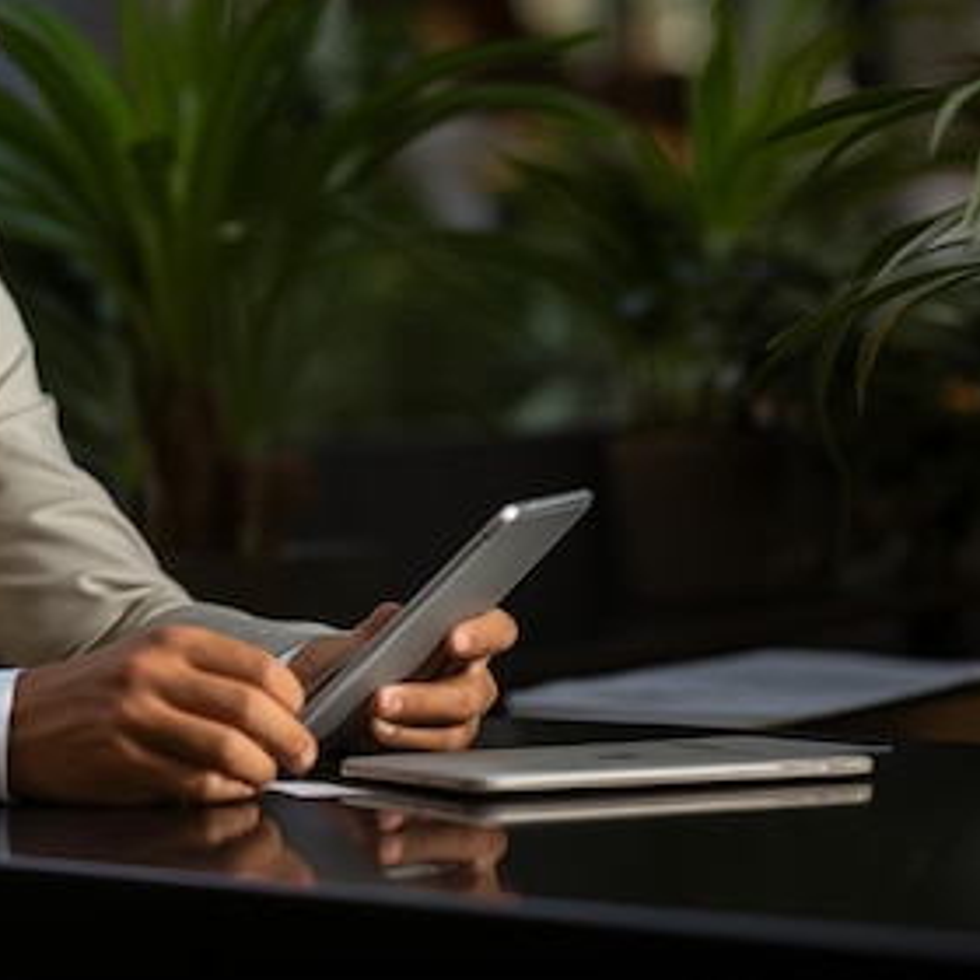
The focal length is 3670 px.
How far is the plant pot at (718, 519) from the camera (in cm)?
436.3
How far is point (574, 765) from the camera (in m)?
2.230
